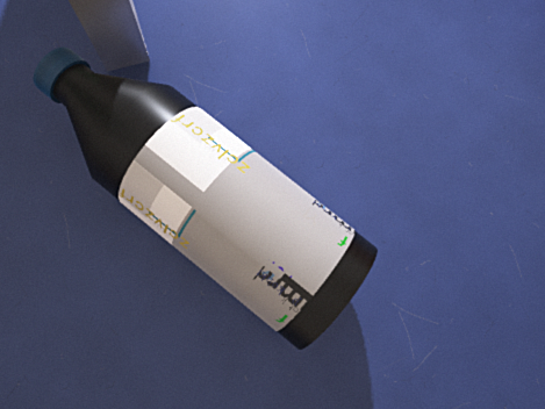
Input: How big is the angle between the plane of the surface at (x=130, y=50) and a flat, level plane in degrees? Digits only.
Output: 90
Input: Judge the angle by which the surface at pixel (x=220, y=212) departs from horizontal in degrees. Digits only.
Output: 14
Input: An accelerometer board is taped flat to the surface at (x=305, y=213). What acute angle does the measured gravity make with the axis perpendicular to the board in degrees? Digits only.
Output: 33
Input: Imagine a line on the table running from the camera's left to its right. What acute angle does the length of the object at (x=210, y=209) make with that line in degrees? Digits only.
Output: 38
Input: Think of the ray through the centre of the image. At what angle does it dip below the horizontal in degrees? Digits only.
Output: 77
